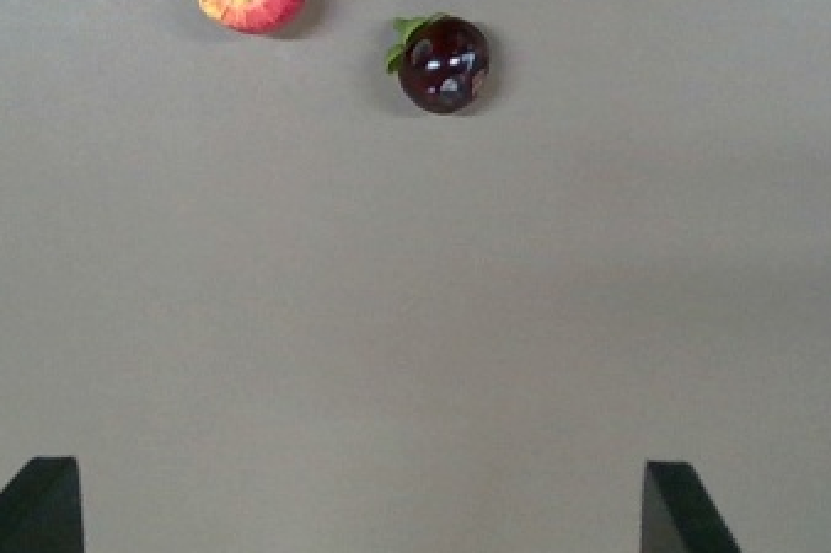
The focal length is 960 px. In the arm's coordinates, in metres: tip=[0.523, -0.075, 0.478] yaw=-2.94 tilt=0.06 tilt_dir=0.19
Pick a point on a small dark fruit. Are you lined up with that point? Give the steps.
Small dark fruit: pixel (438, 60)
Where the gripper would land: (448, 179)
Offset right in the picture: about -0.003 m
Offset up in the picture: about 0.080 m
Picture right, in the arm's axes = (cos(yaw), sin(yaw)) = (cos(-2.94), sin(-2.94)) = (-0.980, -0.200)
Picture up, in the arm's axes = (-sin(yaw), cos(yaw)) = (0.200, -0.980)
Move = offset right * picture right + offset up * picture up = -0.003 * (-0.980, -0.200) + 0.080 * (0.200, -0.980) = (0.019, -0.078) m
New position = tip + move = (0.523, -0.075) + (0.019, -0.078) = (0.542, -0.153) m
Length of the move = sqrt(0.019^2 + (-0.078)^2) = 0.080 m
Lined up (within 0.02 m)? 0.080 >= 0.02, so no
